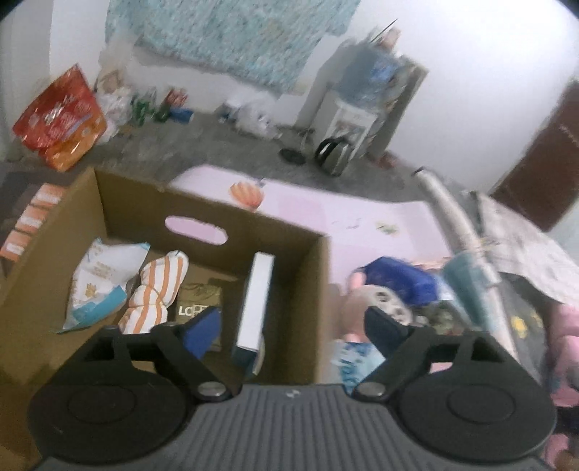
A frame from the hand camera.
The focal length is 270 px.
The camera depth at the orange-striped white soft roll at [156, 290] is 0.26 m.
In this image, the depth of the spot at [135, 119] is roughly 1.24 m.
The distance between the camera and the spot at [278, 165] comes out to 1.41 m.
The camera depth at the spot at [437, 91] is 1.49 m.
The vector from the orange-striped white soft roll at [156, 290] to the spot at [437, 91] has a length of 2.06 m.
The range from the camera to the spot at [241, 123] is 1.48 m.
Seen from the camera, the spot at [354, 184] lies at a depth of 1.53 m.
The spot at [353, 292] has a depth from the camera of 0.36 m.
